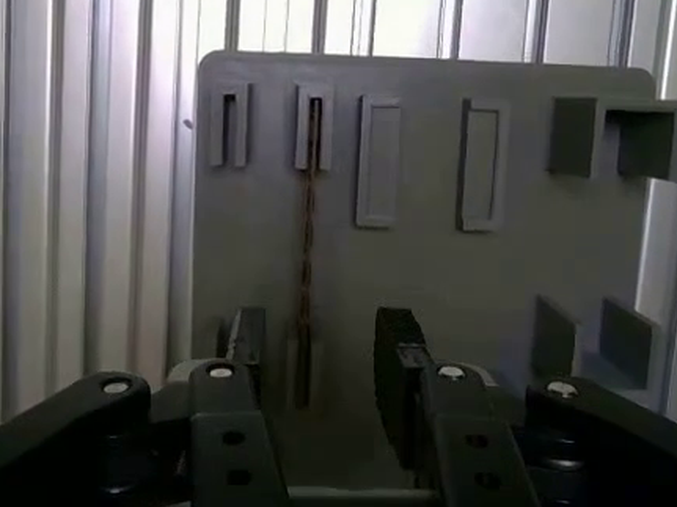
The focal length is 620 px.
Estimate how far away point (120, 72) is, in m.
0.28
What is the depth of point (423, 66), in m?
0.28
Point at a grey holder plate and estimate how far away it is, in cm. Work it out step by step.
Pixel: (450, 220)
Edge pixels: (194, 266), (635, 282)
Apparent size = √((635 - 194)² + (282 - 266)²) = 441 px
Real size ≈ 20.7 cm
Distance = focal length · real size / apparent size = 620 · 20.7 / 441 = 29.1 cm
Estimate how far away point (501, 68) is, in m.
0.28
